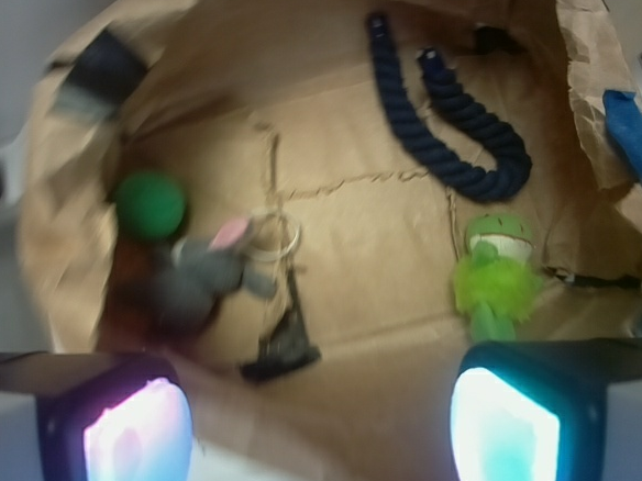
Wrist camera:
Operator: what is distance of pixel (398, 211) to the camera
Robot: 228 mm
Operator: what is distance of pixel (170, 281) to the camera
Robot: 195 mm
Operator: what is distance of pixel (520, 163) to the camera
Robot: 217 mm
